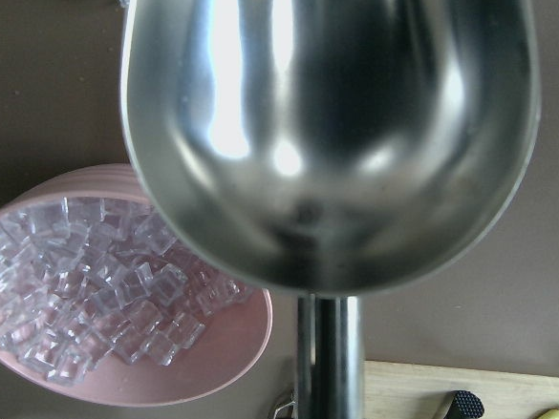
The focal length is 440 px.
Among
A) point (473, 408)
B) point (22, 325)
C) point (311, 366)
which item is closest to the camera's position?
point (311, 366)

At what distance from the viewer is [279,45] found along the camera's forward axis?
0.391 ft

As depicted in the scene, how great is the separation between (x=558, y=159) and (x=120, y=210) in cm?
32.8

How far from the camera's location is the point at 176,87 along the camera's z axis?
0.111m

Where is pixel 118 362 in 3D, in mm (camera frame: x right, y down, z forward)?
(-129, 122, 356)

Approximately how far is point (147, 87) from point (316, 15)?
0.049 meters

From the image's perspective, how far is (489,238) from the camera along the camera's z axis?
38.6cm

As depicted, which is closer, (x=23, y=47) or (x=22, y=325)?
(x=23, y=47)

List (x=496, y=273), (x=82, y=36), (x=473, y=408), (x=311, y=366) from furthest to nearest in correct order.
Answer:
(x=473, y=408) > (x=496, y=273) > (x=82, y=36) > (x=311, y=366)

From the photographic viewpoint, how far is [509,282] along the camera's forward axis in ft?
1.372

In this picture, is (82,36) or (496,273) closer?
(82,36)

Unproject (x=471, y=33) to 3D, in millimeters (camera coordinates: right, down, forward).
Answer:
(52, -48, 119)

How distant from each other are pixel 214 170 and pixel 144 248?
22.7 centimetres

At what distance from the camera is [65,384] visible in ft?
1.068

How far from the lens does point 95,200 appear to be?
27.0cm

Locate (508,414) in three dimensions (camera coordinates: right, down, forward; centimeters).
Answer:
(27.0, 24.2, 52.0)

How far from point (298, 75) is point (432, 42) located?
0.123ft

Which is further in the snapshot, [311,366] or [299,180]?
[299,180]

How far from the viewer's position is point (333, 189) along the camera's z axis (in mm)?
116

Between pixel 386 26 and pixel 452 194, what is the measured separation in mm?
49

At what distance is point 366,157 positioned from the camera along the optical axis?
118 mm

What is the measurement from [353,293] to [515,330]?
0.446 m

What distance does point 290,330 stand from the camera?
44.5 centimetres
